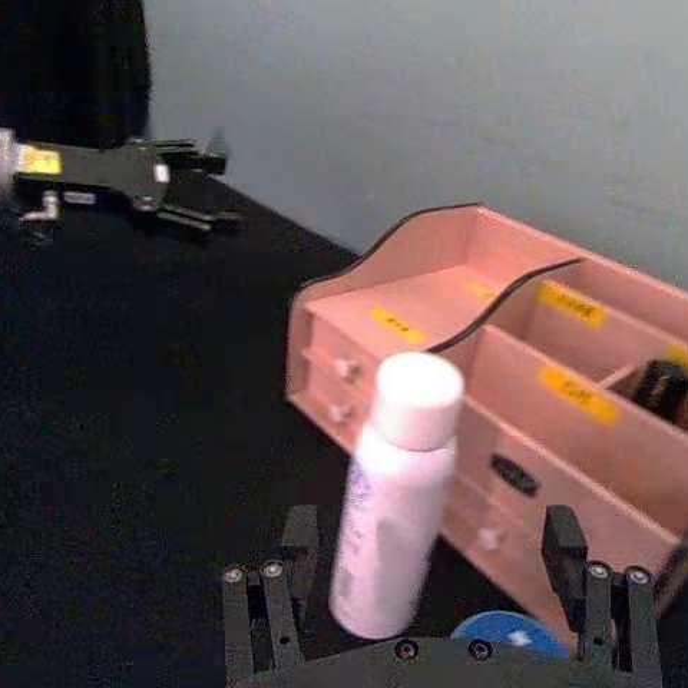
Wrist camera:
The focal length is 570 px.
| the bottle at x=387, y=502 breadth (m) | 0.042 |
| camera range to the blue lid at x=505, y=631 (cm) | 23.1 |
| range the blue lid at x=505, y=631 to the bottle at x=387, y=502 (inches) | 2.8 |
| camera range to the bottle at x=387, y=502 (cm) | 23.0 |
